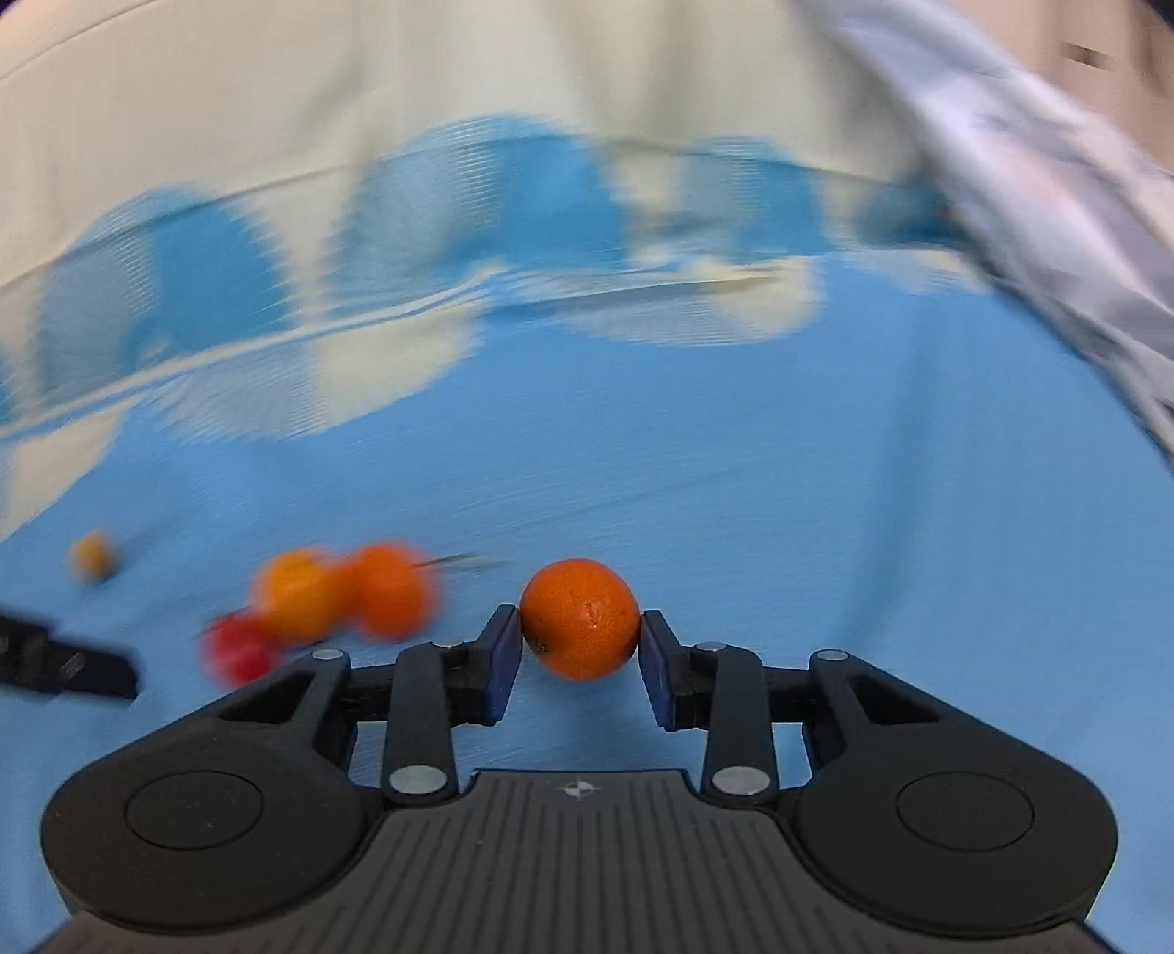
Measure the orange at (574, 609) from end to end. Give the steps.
Physical span ≈ 3.2 cm
Edge pixels: (546, 565), (614, 671)
Span in pixels = sqrt((614 - 546)^2 + (671 - 565)^2) = 126 px
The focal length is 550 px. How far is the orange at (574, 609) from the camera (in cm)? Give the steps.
Distance from the camera = focal length * physical span / span in pixels = 550 * 3.2 / 126 = 14.0 cm
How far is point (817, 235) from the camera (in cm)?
53.9
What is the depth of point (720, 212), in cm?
46.5
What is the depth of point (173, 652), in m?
0.178
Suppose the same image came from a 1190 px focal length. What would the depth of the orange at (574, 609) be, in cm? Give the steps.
Distance from the camera = focal length * physical span / span in pixels = 1190 * 3.2 / 126 = 30.2 cm
